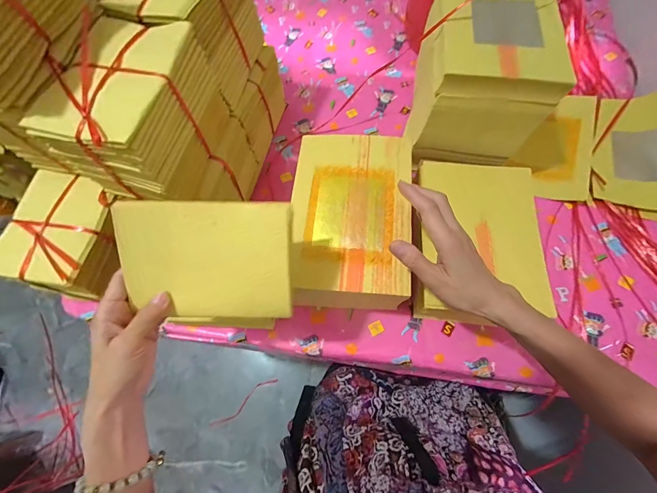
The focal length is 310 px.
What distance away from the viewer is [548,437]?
2.547 feet

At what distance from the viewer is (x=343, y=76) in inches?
26.23

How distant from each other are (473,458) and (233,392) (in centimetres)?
95.7

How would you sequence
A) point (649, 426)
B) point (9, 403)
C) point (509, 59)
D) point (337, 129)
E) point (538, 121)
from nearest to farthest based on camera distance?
point (649, 426) < point (509, 59) < point (538, 121) < point (337, 129) < point (9, 403)

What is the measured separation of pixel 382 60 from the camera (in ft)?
2.22

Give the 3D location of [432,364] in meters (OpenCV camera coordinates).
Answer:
(0.150, 0.170, 0.445)

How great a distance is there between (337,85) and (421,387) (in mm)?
638

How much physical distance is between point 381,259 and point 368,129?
33.6 centimetres

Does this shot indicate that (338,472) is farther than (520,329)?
Yes

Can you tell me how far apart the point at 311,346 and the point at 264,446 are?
0.85 meters

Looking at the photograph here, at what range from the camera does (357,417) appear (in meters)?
0.53

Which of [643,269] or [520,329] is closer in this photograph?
[520,329]

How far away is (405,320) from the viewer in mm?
474

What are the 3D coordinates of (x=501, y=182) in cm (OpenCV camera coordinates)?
(26.0, -9.7, 46.4)

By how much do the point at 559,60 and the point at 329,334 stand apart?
48.0cm

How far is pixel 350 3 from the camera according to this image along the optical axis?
0.75 metres

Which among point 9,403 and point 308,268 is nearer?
point 308,268

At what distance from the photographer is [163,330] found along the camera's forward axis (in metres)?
0.48

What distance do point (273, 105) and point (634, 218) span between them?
64.1 centimetres

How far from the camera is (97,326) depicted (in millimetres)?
279

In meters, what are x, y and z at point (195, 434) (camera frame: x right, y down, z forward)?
(-0.457, 0.647, 1.061)

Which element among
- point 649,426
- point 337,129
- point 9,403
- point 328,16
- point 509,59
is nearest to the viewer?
point 649,426

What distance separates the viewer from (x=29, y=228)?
38.8cm
